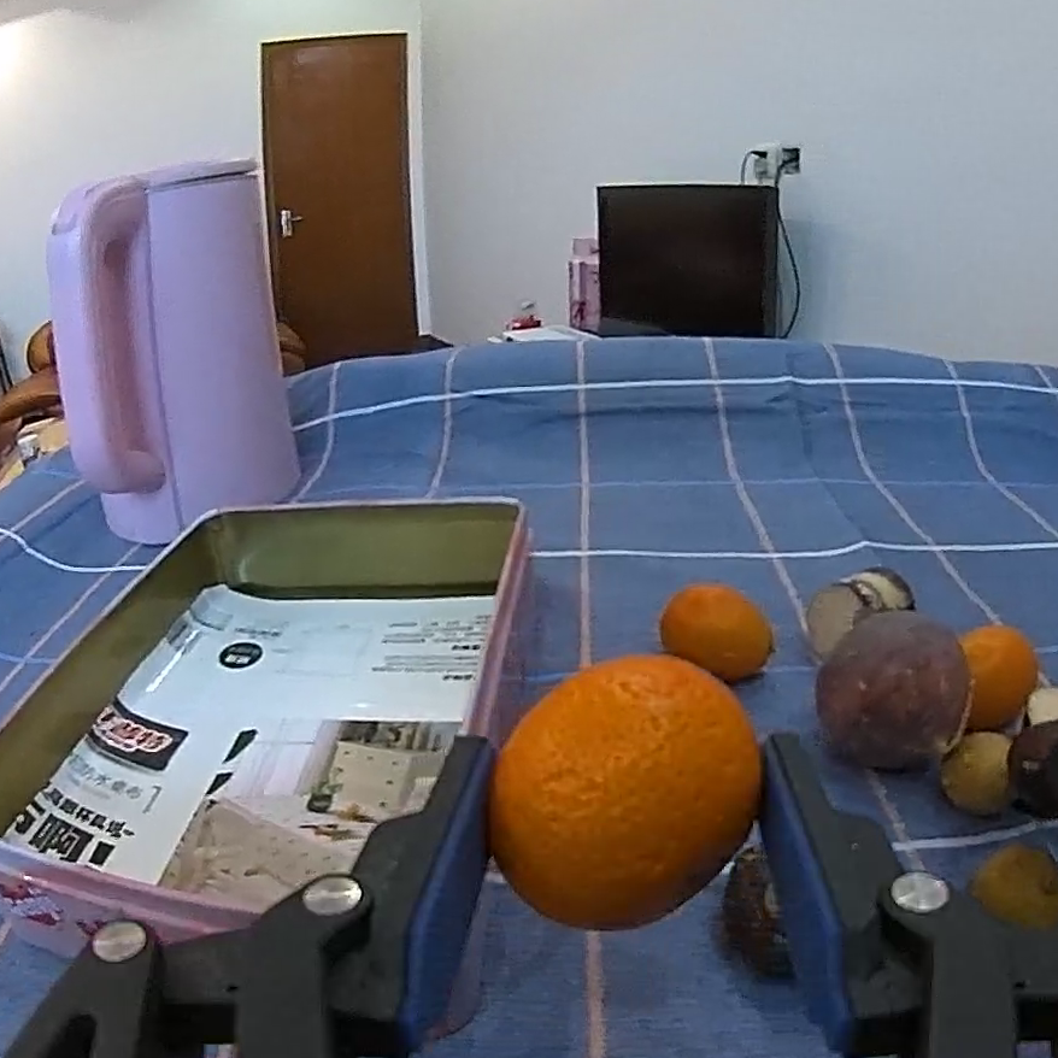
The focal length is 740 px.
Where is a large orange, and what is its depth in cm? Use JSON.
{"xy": [630, 779], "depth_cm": 9.8}
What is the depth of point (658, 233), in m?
1.90
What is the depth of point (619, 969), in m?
0.16
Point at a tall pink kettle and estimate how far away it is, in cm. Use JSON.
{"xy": [162, 284], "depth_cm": 31.3}
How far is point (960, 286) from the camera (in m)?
1.33
